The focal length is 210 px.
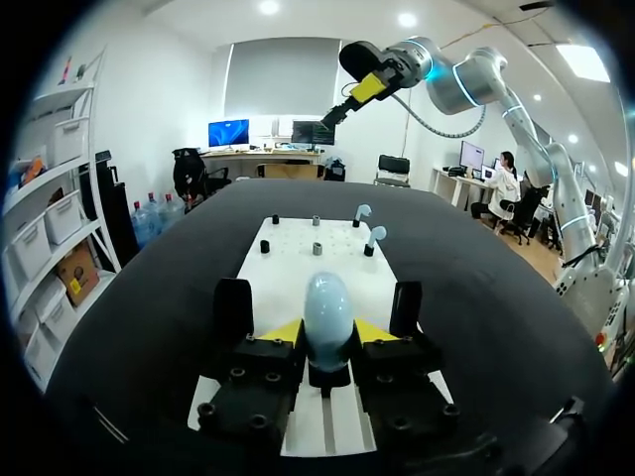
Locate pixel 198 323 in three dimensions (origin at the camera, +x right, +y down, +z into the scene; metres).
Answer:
(-0.106, 0.068, 0.140)

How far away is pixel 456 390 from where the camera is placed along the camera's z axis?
9.8 cm

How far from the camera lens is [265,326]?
0.461 ft

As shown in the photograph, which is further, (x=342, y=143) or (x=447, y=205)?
(x=342, y=143)

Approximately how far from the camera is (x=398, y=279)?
21.7 centimetres

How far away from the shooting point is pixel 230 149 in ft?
7.424

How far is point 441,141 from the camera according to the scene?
230.9 cm

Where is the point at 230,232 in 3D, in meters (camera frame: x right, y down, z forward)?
(-0.141, -0.014, 0.283)

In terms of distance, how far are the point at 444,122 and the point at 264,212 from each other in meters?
2.968

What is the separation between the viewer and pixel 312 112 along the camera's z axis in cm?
233.3

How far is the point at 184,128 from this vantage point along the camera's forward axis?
1.845 meters

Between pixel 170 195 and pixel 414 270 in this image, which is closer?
pixel 414 270

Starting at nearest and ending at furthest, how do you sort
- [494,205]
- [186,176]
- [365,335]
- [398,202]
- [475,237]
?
[365,335] → [475,237] → [398,202] → [186,176] → [494,205]

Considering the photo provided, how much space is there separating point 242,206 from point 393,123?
2.754 meters

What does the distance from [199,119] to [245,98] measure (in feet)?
2.262

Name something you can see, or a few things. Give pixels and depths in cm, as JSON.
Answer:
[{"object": "case", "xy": [327, 310], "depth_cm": 8.5}]

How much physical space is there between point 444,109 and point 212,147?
9.175 feet

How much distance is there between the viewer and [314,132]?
233.5 centimetres
